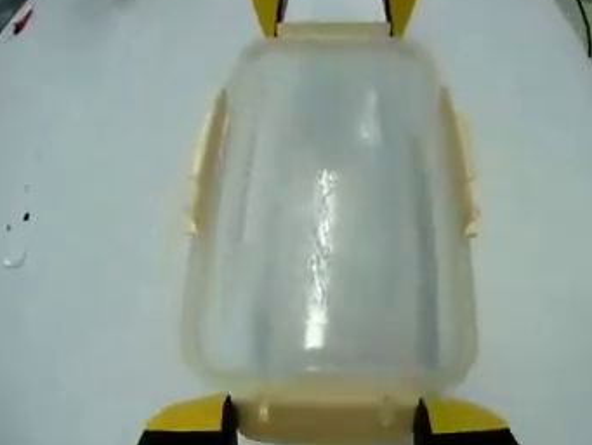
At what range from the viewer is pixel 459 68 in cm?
28.5

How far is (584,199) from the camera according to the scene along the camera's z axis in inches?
8.47

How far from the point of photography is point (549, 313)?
19.2 cm

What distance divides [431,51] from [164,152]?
0.260 meters

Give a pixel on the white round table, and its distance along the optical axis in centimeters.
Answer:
(73, 258), 28.4 centimeters

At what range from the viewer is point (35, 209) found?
0.323 metres

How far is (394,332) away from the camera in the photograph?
167 mm

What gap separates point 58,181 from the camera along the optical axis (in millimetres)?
329

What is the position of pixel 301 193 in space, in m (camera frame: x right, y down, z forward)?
(0.003, -0.015, 0.199)

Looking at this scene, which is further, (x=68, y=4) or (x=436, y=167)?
(x=68, y=4)

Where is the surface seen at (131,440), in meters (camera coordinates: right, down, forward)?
(-0.122, 0.155, 0.212)

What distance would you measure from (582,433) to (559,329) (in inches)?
3.00

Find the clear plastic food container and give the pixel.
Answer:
(332, 230)

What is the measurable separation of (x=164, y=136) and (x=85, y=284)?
0.485 ft

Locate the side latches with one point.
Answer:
[205,164]

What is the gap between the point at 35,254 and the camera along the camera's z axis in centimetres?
29.8

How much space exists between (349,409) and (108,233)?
0.840 feet

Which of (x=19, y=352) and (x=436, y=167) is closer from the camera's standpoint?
(x=436, y=167)

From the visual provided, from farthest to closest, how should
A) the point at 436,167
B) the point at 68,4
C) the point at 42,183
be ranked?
1. the point at 68,4
2. the point at 42,183
3. the point at 436,167

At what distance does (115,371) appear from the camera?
236 millimetres
